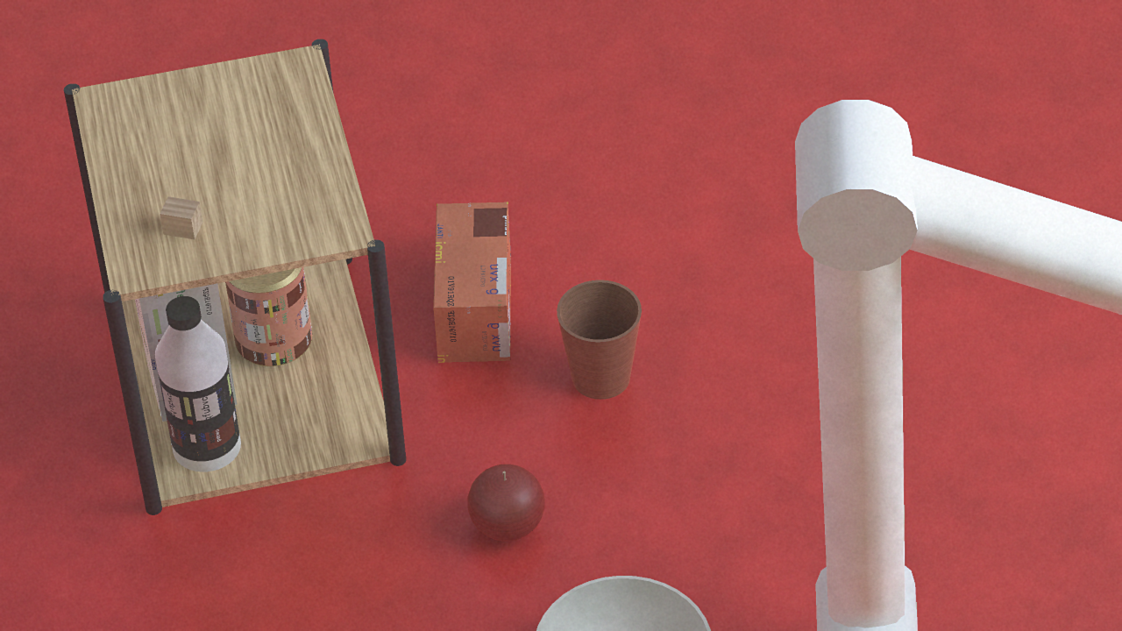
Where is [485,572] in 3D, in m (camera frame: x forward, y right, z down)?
(2.744, -0.068, 0.230)

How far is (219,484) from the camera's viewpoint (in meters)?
2.81

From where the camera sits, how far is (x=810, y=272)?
9.790ft

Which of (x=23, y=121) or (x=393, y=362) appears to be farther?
(x=23, y=121)

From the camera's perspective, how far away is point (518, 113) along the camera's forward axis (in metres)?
3.15

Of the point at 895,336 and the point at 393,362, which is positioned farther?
the point at 393,362

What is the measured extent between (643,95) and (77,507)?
0.75 meters

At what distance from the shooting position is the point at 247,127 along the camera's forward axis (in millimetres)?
2733

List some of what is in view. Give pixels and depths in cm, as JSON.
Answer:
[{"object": "block", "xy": [181, 217], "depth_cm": 262.3}, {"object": "box", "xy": [472, 282], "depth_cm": 288.0}]

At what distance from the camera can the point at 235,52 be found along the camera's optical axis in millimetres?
3225

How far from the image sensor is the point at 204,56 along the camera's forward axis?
3.22m

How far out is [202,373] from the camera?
2728mm

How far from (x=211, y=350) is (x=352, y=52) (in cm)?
58.6

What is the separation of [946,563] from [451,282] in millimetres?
533

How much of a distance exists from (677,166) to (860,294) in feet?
2.88

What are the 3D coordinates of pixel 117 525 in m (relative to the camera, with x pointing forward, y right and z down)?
(2.793, -0.403, 0.191)

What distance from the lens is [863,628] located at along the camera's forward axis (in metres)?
2.52

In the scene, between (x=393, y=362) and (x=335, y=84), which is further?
(x=335, y=84)
